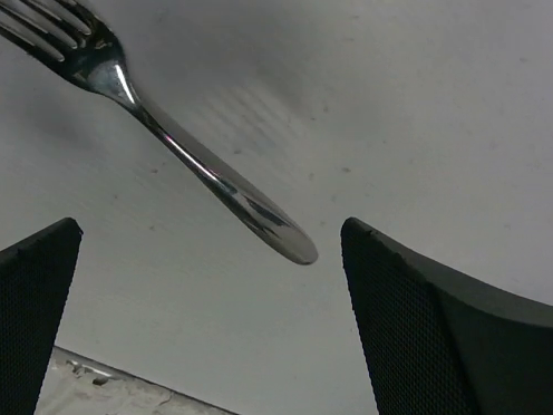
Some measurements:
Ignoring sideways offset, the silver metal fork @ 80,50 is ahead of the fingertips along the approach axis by 5.4 centimeters.
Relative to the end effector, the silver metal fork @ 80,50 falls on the left.
